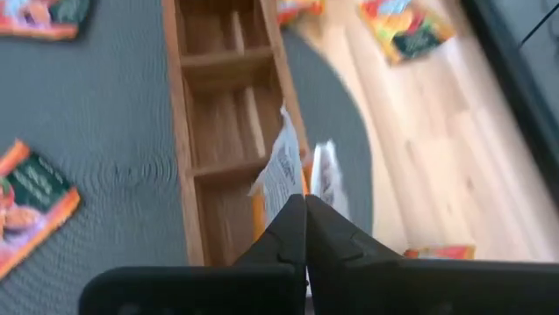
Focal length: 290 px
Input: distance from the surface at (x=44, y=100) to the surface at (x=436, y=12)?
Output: Looks like 0.368 m.
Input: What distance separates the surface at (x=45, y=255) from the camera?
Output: 0.184 m from the camera.
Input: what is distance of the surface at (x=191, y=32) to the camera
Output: It's 0.243 m away.
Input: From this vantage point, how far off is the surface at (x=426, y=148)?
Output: It's 0.238 m away.
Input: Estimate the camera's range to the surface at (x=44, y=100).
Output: Estimated at 0.219 m.
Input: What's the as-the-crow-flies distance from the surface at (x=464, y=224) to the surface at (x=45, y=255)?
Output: That's roughly 0.300 m.
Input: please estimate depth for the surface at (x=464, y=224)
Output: I'd say 0.219 m.
